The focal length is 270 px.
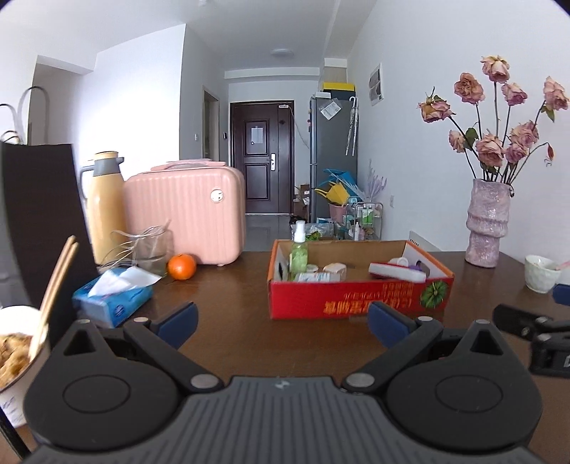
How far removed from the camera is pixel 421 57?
1178mm

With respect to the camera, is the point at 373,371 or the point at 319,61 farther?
the point at 319,61

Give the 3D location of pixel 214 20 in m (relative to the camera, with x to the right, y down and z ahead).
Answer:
(-0.789, -2.474, 2.207)

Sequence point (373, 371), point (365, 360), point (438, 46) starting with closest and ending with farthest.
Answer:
1. point (373, 371)
2. point (365, 360)
3. point (438, 46)

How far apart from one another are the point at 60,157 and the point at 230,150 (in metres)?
4.657

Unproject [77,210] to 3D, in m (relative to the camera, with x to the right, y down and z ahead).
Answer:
(-0.422, -0.056, 0.423)

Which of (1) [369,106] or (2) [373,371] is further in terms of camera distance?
(1) [369,106]

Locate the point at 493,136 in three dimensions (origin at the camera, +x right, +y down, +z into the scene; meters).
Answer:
(0.451, -0.219, 0.410)

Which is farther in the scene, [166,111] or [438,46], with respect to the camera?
[166,111]

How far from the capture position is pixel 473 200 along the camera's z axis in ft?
1.989

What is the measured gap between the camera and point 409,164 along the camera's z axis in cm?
161.0

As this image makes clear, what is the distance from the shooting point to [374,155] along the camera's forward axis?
2.370 m

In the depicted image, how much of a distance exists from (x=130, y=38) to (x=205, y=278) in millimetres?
3471

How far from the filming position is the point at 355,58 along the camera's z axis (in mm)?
2711

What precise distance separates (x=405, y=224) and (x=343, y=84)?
2199 millimetres

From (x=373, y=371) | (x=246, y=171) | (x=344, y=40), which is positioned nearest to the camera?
(x=373, y=371)

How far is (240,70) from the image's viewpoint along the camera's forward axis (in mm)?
4019

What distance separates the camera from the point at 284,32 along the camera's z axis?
2.626 metres

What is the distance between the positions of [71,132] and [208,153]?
216.9cm

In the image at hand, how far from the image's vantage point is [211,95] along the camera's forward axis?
351.9cm

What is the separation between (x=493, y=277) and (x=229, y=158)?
4.792m

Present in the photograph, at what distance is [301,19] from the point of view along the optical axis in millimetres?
2270

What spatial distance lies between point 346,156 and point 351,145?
0.496 feet
